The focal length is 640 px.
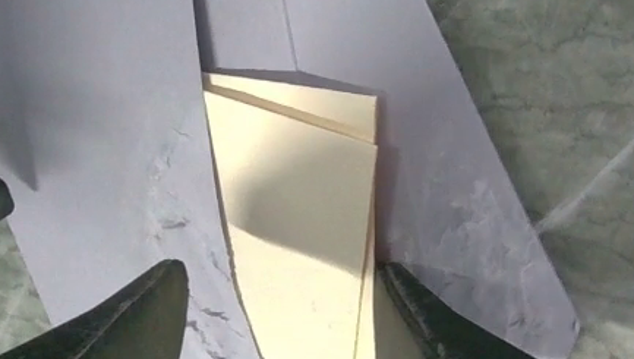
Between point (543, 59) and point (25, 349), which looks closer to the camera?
point (25, 349)

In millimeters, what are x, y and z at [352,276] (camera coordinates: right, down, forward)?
(9, 24, 159)

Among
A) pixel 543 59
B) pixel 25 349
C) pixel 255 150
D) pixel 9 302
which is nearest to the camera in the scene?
pixel 25 349

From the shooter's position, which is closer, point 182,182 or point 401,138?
point 401,138

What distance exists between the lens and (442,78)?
0.437ft

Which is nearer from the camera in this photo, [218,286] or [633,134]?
[633,134]

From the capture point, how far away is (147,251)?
0.18 meters

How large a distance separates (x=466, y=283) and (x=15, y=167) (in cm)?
13.6

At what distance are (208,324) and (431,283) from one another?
0.07 m

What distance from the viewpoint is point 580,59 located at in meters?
0.12

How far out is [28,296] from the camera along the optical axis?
0.715 ft

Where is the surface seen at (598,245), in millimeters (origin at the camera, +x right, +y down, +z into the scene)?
(61, 14, 137)

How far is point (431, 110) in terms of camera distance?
0.14 metres

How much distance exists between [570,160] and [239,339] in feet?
0.35

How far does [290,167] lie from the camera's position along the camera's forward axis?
0.503 feet

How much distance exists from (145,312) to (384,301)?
4.6cm

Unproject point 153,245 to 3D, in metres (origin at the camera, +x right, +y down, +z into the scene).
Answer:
(-0.048, 0.019, 0.183)

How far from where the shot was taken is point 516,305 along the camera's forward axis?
151 mm

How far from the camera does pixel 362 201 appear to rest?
14.9 centimetres

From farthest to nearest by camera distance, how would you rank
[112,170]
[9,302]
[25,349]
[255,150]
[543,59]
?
1. [9,302]
2. [112,170]
3. [255,150]
4. [543,59]
5. [25,349]

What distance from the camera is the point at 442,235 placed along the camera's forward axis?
149 millimetres
